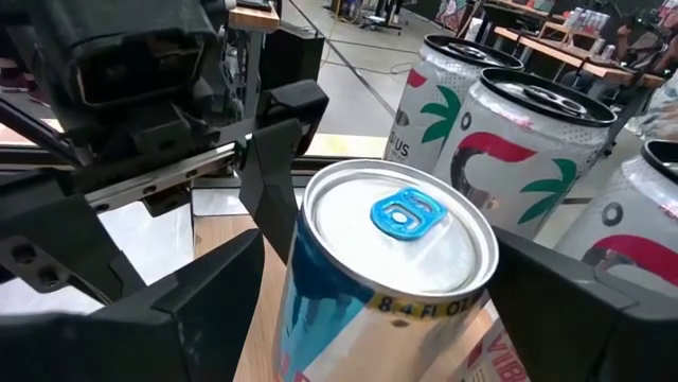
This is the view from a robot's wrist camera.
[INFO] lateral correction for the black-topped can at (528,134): right
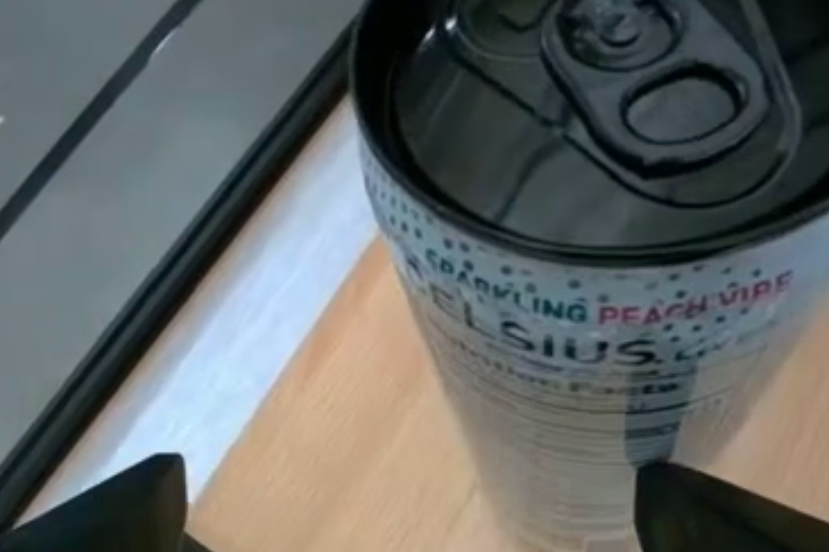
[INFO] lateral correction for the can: right
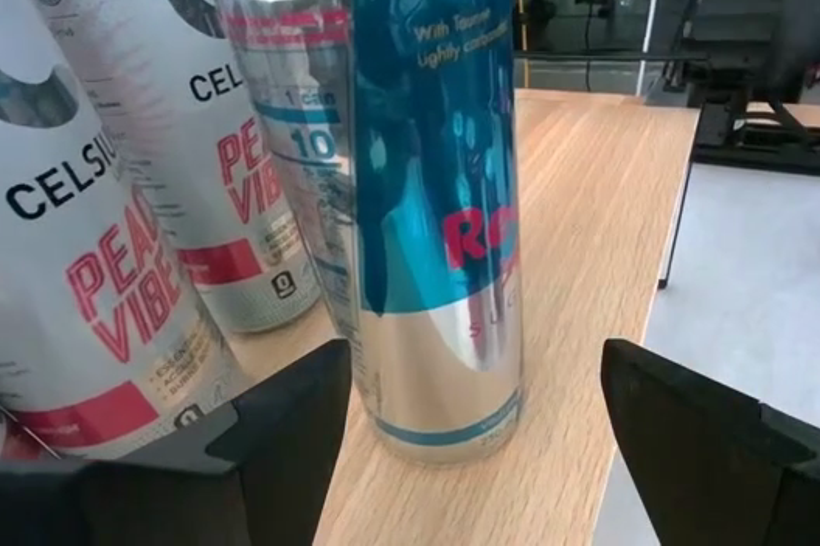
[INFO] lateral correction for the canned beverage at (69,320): left
